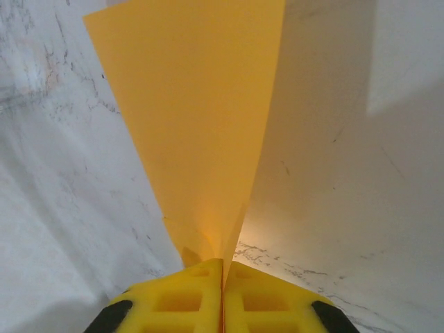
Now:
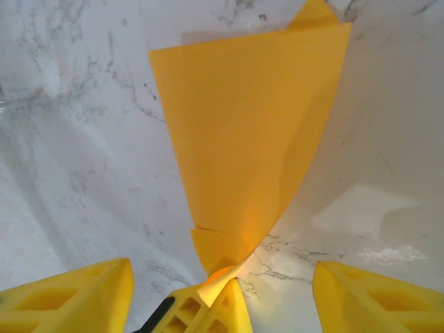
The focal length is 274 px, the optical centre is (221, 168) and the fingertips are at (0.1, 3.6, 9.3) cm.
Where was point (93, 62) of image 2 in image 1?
[50, 54]
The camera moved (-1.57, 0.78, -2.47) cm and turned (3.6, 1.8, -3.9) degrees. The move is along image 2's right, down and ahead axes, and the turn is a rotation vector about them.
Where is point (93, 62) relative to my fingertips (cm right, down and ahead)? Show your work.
Same point in image 1: (50, 54)
Lens distortion: small
Corrected for the turn = (50, 54) rotated by (-3.6, -1.8, 3.9) degrees = (50, 60)
Shift in x = 50 - 93 = -43 px
Pixels from centre = 50 - 221 = -171 px
Depth = (focal length * move right - pixels from centre * move ahead) / shift = (274 * (-1.57) - (-171) * (-2.47)) / (-43) = (-430.18 - 422.37) / (-43) = -852.55 / (-43) = 19.8 cm
Right of the camera ≈ -9.4 cm
Down from the camera ≈ -7.7 cm
Offset = (right, down, depth) - fingertips = (-9.4, -7.7, 19.8) - (0.1, 3.6, 9.3) = (-9.5, -11.3, 10.5) cm
Between the fingers? no
